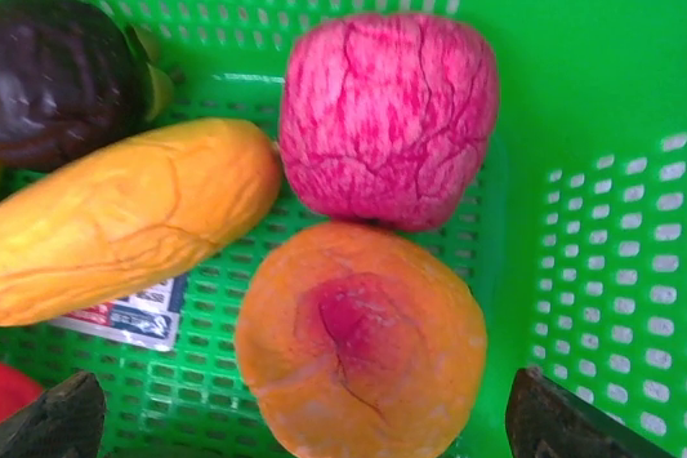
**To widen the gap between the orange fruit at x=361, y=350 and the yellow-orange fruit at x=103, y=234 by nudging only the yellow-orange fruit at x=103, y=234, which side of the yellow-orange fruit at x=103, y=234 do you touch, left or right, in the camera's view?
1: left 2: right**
2

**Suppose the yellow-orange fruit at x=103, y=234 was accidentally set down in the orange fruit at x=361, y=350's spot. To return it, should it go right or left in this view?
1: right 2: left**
2

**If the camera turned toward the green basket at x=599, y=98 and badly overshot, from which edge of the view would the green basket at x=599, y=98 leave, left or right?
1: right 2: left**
2

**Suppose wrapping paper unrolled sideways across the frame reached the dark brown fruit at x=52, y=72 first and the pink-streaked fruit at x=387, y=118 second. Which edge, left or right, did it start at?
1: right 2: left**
2

